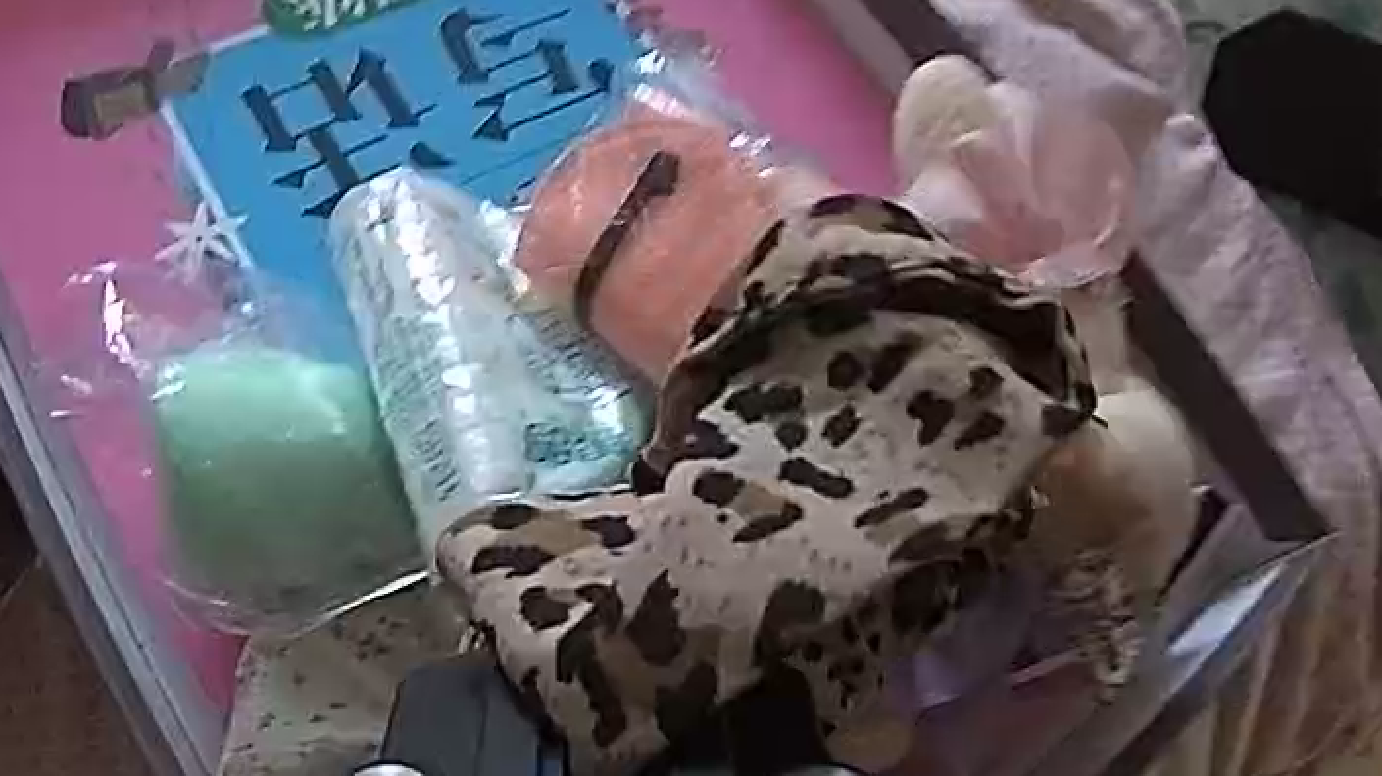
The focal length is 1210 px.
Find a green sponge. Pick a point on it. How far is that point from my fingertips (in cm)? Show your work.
Where the fingertips would meet: pixel (607, 564), depth: about 13.1 cm
Green sponge: pixel (271, 469), depth: about 18.3 cm
Forward = object depth - fingertip depth = 18.3 - 13.1 = 5.2 cm
Right of the fingertips: about -5.3 cm
Down from the fingertips: about 0.0 cm
Distance = sqrt(forward^2 + right^2 + down^2) = sqrt(5.2^2 + (-5.3)^2 + 0.0^2) = 7.4 cm
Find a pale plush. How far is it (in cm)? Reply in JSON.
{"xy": [987, 134], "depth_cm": 21.2}
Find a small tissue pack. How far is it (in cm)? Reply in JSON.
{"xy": [457, 351], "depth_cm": 18.6}
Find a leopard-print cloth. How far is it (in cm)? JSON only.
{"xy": [818, 469], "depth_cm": 9.0}
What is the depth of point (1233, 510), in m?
0.251
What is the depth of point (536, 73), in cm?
28.3
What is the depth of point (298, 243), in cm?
24.7
